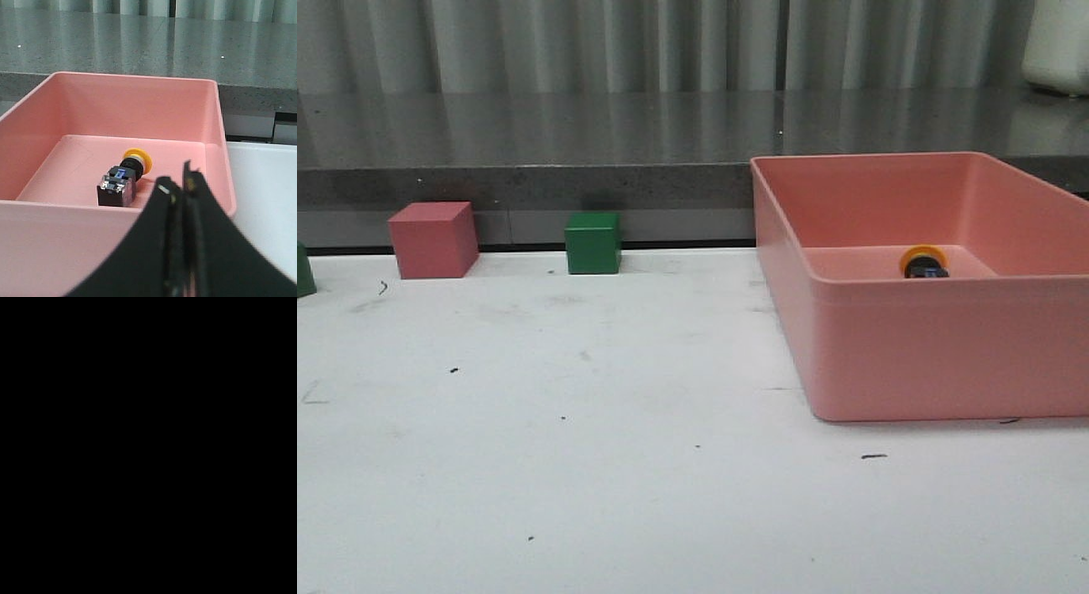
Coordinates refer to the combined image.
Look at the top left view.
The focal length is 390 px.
I need to move sideways to line up with the button at column 124, row 179, and the move is 5.8 cm to the left.
Along the tool axis, the button at column 124, row 179 sits beyond the tool tip by 26.9 cm.
